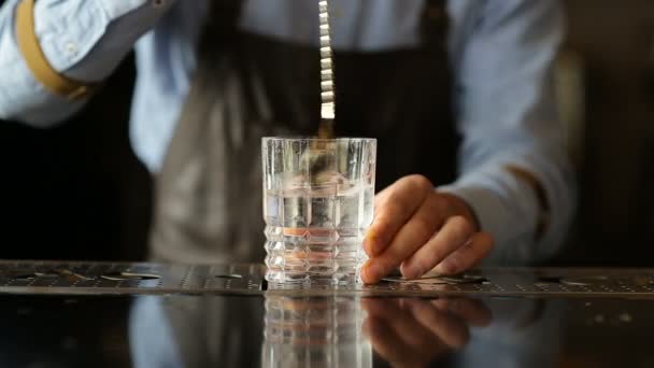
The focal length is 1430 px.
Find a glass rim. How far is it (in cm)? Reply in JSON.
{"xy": [317, 139], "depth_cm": 102.1}
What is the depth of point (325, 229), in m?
1.04
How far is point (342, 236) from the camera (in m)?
1.05
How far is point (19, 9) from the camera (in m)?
1.39
